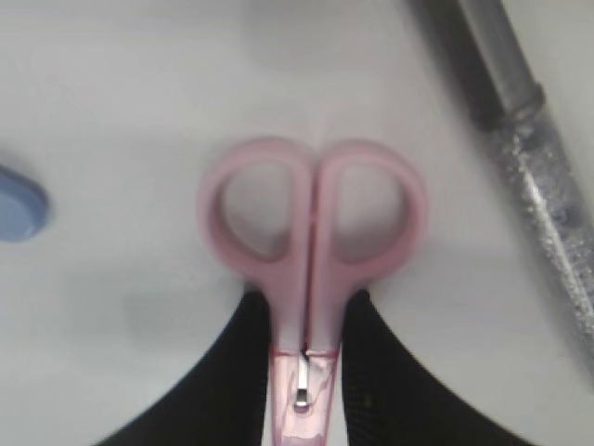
Query: The point at (455, 417) is less than 90 mm from camera, true?
Result: Yes
Query: What is the depth value of the point at (509, 289)?
Result: I'd estimate 107 mm.
Query: How far does the camera sit from the pink scissors at pixel (311, 218)?
Result: 103 mm or so.
Query: How far does the camera sit from the point at (245, 282)?
Result: Approximately 108 mm.
Query: Estimate the distance between the camera and the point at (187, 35).
Result: Roughly 83 mm.
Query: Estimate the camera's range to the point at (309, 202).
Result: That's 100 mm.
